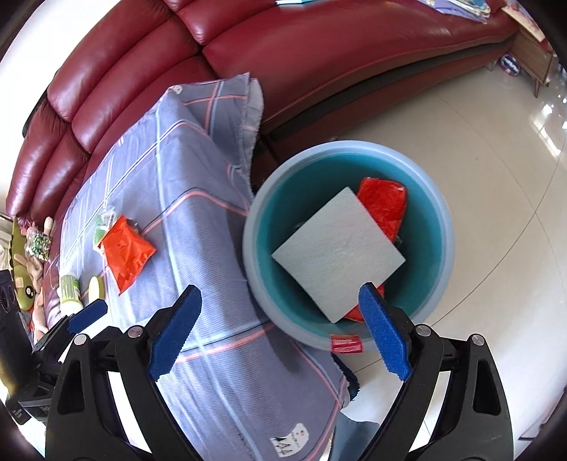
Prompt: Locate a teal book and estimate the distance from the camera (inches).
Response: no teal book visible

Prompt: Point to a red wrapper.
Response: (383, 206)

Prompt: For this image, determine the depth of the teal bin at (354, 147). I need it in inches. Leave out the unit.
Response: 9.2

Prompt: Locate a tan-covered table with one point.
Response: tan-covered table not visible

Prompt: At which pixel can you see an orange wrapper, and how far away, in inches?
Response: (126, 248), 8.6 inches

